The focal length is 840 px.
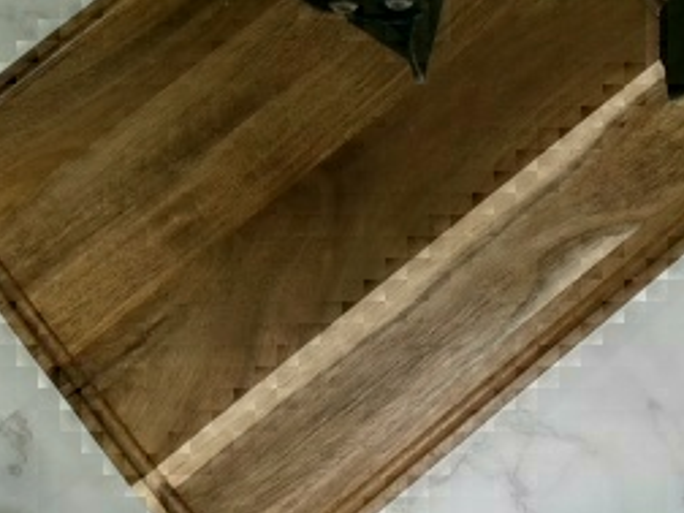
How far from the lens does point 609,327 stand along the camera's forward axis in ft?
1.469

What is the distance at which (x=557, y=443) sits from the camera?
0.443m

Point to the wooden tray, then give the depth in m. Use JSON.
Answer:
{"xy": [343, 248], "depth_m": 0.449}

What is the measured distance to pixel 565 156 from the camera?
448 millimetres

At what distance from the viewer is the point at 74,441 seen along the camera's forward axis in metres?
0.457

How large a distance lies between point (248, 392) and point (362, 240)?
0.099 meters

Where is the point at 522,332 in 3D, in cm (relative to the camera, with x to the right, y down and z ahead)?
(9.5, 4.0, 43.9)

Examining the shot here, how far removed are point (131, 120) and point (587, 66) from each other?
0.828ft

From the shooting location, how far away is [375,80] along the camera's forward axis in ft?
1.505

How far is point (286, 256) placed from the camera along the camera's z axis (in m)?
0.450

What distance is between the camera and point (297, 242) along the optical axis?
1.479 feet

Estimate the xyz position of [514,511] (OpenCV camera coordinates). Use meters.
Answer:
(0.090, 0.134, 0.441)

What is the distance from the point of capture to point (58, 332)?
1.481 ft

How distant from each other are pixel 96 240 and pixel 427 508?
22.6 cm

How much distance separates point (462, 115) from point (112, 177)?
0.193 meters
